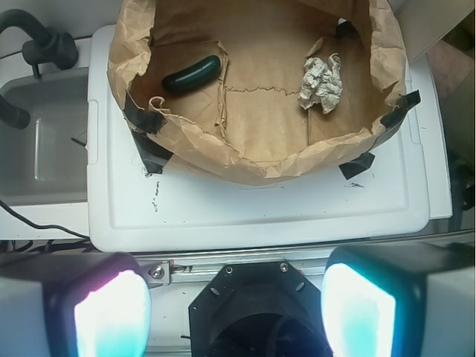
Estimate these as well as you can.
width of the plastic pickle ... 0.026 metres
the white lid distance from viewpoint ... 0.286 metres
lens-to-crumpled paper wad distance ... 0.262 metres
